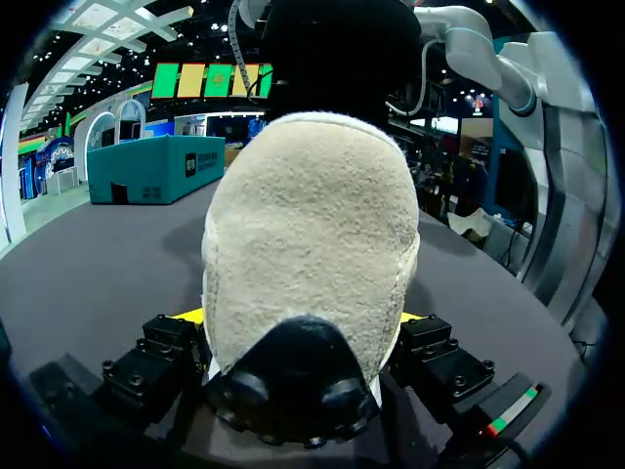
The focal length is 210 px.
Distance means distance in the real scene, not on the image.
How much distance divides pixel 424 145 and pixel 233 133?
4.198 metres

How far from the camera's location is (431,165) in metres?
2.335

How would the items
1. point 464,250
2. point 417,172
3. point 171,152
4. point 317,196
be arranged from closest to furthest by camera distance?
point 317,196 < point 464,250 < point 171,152 < point 417,172

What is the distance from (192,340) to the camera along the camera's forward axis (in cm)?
6.5

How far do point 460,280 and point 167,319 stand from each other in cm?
27.8

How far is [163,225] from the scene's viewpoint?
0.259 metres

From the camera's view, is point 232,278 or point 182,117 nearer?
point 232,278

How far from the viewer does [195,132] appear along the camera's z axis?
4.165m

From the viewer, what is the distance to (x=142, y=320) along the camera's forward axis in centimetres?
10.6

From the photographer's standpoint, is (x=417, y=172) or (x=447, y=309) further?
(x=417, y=172)

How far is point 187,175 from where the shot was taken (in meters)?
0.408

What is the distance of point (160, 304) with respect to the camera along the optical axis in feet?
0.417

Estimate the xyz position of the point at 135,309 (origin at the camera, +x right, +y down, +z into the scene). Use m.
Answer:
(-0.134, 0.059, 0.113)

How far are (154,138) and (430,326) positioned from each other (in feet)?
1.513

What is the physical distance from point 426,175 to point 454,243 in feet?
8.679

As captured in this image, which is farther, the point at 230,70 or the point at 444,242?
the point at 230,70

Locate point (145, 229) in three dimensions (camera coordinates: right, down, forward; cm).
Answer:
(-23.8, -0.7, 23.9)

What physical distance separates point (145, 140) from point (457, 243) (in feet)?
2.056

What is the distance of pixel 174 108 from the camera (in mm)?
3659

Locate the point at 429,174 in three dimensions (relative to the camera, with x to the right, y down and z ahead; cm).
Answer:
(170.1, -81.9, 239.7)

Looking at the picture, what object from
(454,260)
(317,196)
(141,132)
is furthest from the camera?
(141,132)

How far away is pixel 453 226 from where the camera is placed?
171.3 cm
